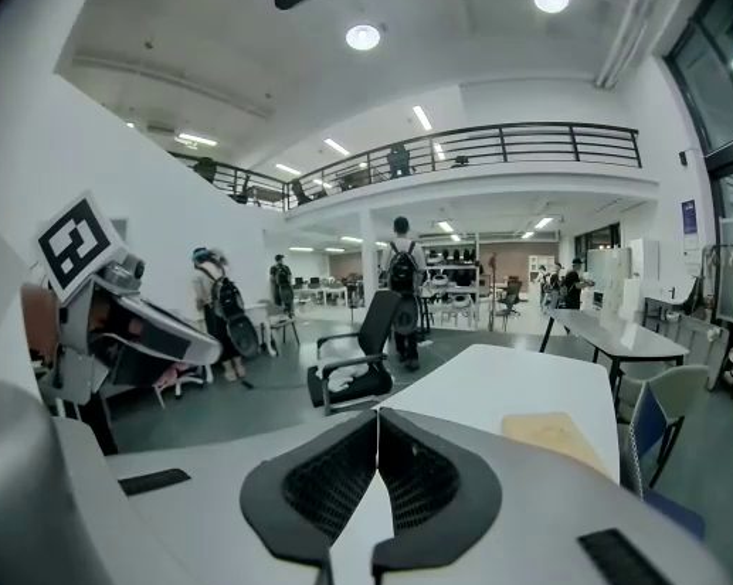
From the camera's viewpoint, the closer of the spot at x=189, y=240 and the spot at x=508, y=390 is the spot at x=508, y=390.
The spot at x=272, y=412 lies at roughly 1.8 m from the camera.
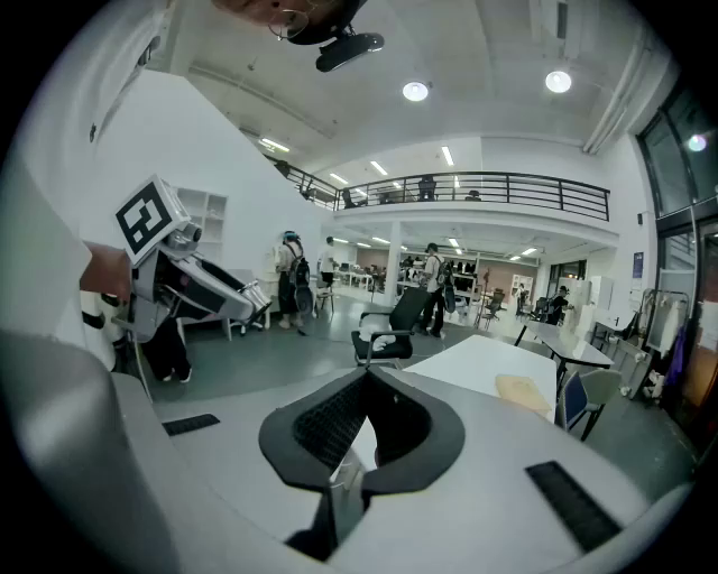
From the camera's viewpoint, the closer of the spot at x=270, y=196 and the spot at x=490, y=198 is the spot at x=270, y=196.
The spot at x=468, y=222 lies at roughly 3.9 m from the camera.
